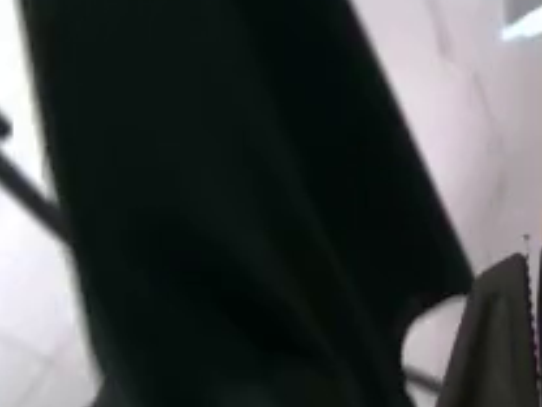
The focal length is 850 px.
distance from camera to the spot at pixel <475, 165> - 1.24 meters
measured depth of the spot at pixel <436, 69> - 1.33 meters
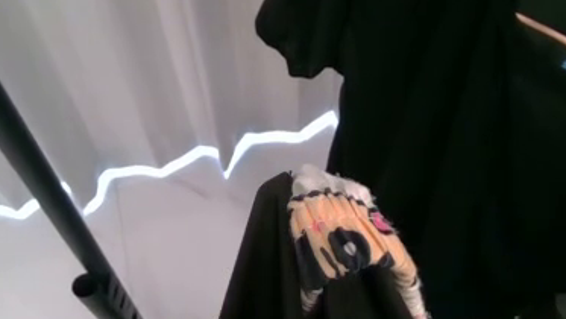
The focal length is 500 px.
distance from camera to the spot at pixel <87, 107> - 1.15 meters
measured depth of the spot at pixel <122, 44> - 1.04 meters
